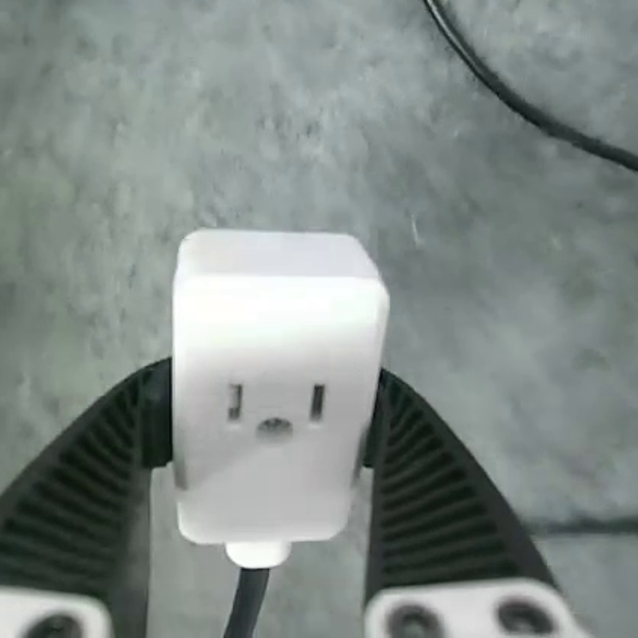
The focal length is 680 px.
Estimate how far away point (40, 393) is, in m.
0.19
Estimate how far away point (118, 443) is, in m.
0.10
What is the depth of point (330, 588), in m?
0.20
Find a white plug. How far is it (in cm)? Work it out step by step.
Pixel: (278, 312)
Endpoints: (173, 397), (373, 403)
Apparent size = √((373 − 173)² + (403 − 397)²) = 200 px
Real size ≈ 3.2 cm
Distance = focal length × real size ÷ apparent size = 680 × 3.2 ÷ 200 = 10.9 cm
